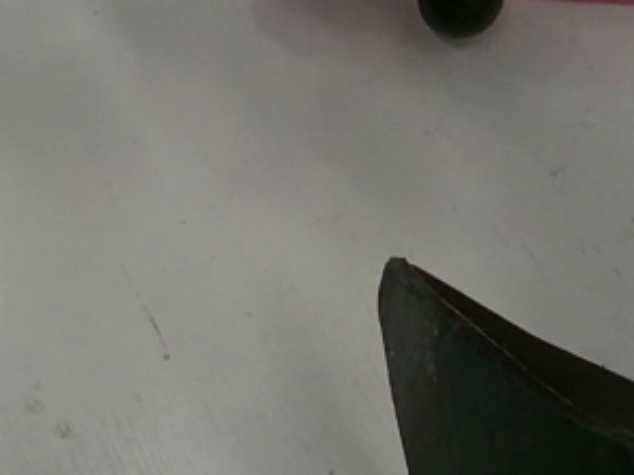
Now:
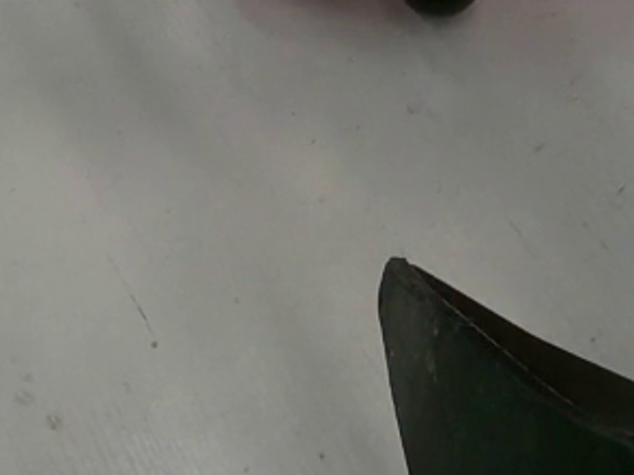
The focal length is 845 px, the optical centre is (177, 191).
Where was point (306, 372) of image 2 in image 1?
[317, 389]
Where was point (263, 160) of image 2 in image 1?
[279, 175]
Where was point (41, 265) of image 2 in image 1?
[55, 273]
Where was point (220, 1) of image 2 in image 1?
[239, 15]
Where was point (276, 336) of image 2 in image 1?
[288, 352]
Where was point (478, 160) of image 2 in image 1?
[493, 182]
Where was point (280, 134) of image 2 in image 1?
[297, 150]
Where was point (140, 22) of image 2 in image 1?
[159, 33]
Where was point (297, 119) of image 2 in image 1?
[314, 136]
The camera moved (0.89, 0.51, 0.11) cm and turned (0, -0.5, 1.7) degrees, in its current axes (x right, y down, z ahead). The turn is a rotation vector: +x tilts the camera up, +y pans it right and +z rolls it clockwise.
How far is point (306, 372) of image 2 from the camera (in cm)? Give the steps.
In image 1: (317, 389)
Lens distortion: small
Corrected for the turn = (317, 389) rotated by (0, 0.5, -1.7) degrees = (330, 385)
Parallax in x = 330 - 306 = 24 px
Pixels from centre = 330 - 177 = 153 px
Depth = (focal length * move right - pixels from centre * move ahead) / parallax = (845 * 0.89 - 153 * 0.11) / 24 = (752.05 - 16.83) / 24 = 735.22 / 24 = 30.6 cm
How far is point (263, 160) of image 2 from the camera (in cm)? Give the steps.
In image 1: (279, 175)
Lens distortion: small
Corrected for the turn = (279, 175) rotated by (0, 0.5, -1.7) degrees = (286, 172)
Parallax in x = 286 - 263 = 23 px
Pixels from centre = 286 - 177 = 109 px
Depth = (focal length * move right - pixels from centre * move ahead) / parallax = (845 * 0.89 - 109 * 0.11) / 23 = (752.05 - 11.99) / 23 = 740.06 / 23 = 32.2 cm
